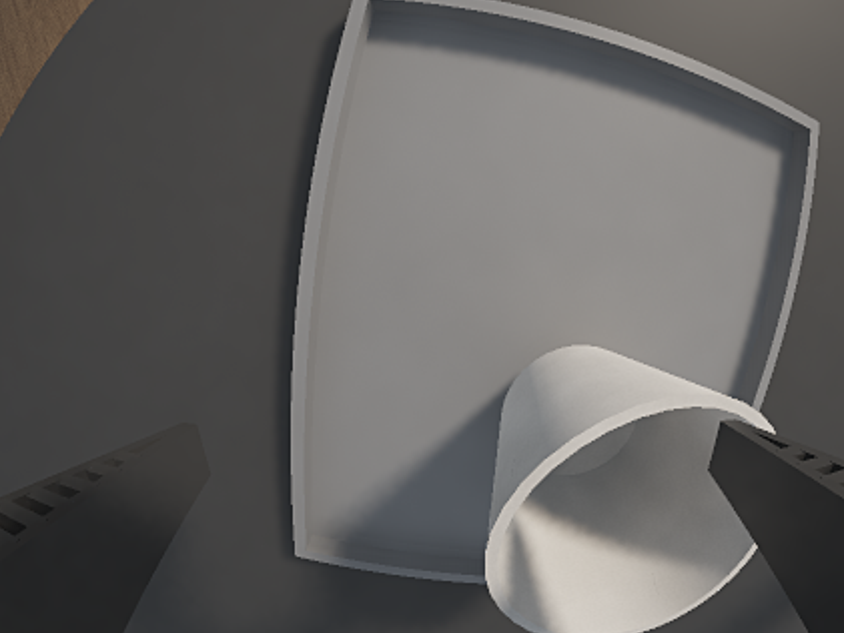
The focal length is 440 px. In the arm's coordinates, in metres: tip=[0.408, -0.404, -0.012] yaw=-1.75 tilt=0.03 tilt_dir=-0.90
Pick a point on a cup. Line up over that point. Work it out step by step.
Cup: pixel (610, 499)
Spot straight below the gripper: (453, 343)
Error right in the picture ~ 0.058 m
Error up in the picture ~ -0.058 m
Picture right, in the arm's axes = (cos(yaw), sin(yaw)) = (cos(-1.75), sin(-1.75)) = (-0.178, -0.984)
Picture up, in the arm's axes = (-sin(yaw), cos(yaw)) = (0.984, -0.178)
Move = error right * picture right + error up * picture up = 0.058 * (-0.178, -0.984) + (-0.058) * (0.984, -0.178) = (-0.067, -0.047) m
New position = tip + move = (0.408, -0.404) + (-0.067, -0.047) = (0.341, -0.451) m
Distance to move = sqrt((-0.067)**2 + (-0.047)**2) = 0.082 m
Already lined up (within 0.02 m)? 0.082 >= 0.02, so no
